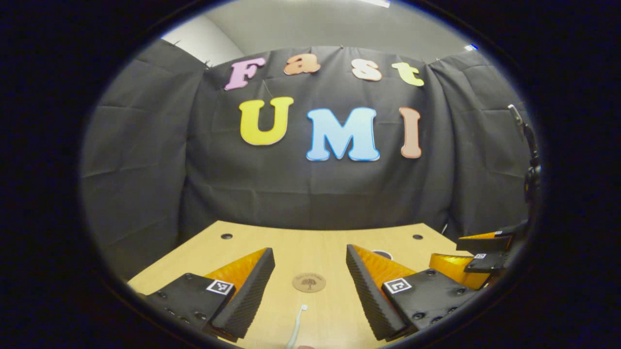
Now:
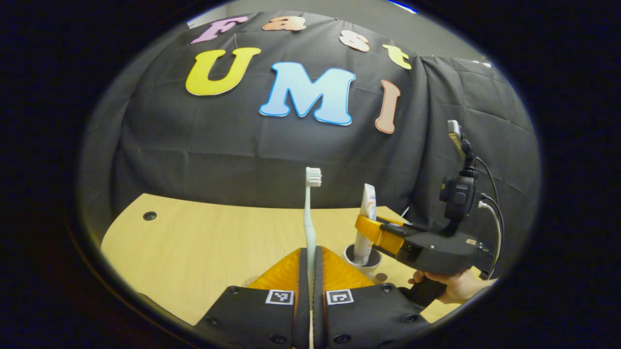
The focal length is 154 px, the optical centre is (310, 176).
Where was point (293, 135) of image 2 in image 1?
[336, 173]
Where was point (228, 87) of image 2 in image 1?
[278, 137]
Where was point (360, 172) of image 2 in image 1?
[395, 196]
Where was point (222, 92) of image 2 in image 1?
[274, 142]
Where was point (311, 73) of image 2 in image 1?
[339, 117]
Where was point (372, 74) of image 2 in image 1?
[390, 105]
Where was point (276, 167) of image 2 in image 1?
[326, 199]
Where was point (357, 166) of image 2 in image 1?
[392, 192]
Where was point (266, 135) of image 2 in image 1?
[315, 176]
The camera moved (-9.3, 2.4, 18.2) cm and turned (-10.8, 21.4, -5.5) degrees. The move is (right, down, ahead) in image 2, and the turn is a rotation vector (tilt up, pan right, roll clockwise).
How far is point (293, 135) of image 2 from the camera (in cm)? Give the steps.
Match in image 1: (336, 173)
Lens distortion: too large to triangulate
Depth ≈ 67.3 cm
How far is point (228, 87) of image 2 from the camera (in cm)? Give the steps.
Match in image 1: (278, 137)
Lens distortion: too large to triangulate
Depth ≈ 53.8 cm
